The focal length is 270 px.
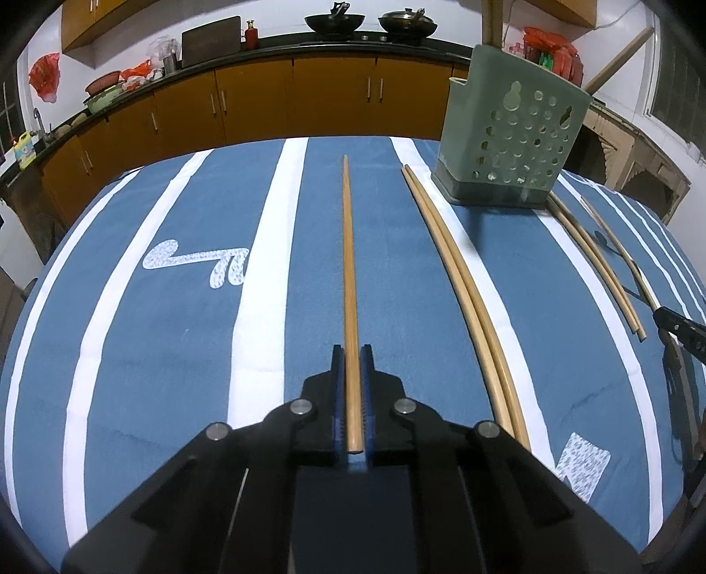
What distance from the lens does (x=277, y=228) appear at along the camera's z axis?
0.629 feet

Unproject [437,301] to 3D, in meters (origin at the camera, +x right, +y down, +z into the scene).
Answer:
(0.050, 0.008, 0.155)

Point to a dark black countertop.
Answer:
[282, 48]

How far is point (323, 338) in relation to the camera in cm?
13.7

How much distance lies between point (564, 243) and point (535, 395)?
16.8 centimetres

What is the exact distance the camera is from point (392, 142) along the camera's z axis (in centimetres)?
30.4

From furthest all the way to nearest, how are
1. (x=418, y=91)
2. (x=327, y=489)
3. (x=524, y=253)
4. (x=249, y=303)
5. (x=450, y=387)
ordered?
(x=418, y=91), (x=524, y=253), (x=249, y=303), (x=450, y=387), (x=327, y=489)

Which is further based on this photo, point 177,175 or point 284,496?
point 177,175

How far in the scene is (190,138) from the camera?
1102 mm

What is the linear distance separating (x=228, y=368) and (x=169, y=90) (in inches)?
60.20

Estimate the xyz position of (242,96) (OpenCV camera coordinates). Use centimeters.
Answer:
(-53.3, -92.2, 98.9)

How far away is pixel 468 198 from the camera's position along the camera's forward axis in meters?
0.220

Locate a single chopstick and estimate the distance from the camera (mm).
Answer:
(348, 266), 165 mm

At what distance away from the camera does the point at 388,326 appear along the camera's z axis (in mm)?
143

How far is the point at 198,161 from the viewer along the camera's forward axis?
10.85 inches

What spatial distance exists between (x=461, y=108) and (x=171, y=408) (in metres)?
0.277

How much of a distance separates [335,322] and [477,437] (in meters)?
0.096

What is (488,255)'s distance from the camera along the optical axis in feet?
0.595

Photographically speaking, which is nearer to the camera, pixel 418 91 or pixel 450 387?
pixel 450 387
